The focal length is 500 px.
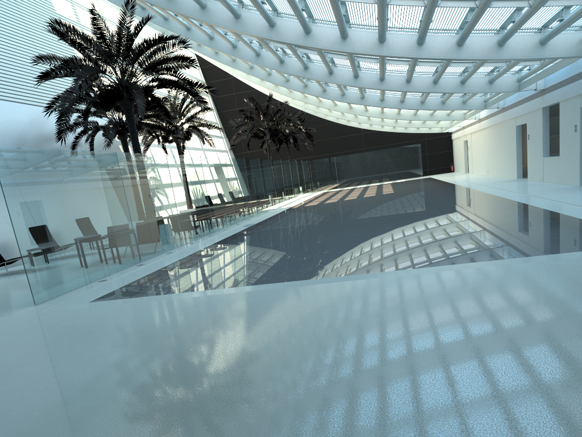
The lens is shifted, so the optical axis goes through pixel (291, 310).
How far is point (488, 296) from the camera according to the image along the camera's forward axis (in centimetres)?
524

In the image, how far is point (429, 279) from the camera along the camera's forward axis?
631cm

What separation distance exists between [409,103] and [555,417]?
23.9 m

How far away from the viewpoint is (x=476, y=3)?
9.44m

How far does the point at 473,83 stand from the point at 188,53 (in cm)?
3047

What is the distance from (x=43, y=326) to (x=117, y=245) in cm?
480

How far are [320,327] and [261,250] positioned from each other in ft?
22.6

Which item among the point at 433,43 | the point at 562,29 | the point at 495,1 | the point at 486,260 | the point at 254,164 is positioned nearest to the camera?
the point at 486,260

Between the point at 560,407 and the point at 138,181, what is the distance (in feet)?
38.6

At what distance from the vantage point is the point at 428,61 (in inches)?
597

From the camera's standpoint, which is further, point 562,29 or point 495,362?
point 562,29

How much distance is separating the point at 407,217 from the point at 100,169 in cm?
815

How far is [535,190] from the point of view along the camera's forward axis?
51.3ft

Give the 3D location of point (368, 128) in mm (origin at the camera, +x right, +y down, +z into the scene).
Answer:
(6490, -15202, 41451)

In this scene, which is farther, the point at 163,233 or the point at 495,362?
the point at 163,233

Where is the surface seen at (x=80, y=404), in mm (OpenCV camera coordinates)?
(-1677, 746, 3958)

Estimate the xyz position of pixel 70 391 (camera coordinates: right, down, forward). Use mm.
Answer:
(-1901, 696, 4267)

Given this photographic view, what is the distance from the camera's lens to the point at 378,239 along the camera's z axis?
421 inches

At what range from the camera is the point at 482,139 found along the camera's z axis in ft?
95.0

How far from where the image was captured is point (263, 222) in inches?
778

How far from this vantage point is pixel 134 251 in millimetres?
12061

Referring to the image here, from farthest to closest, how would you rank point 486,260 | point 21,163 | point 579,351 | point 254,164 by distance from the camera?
point 254,164 → point 21,163 → point 486,260 → point 579,351

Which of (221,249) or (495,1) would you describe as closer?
(495,1)
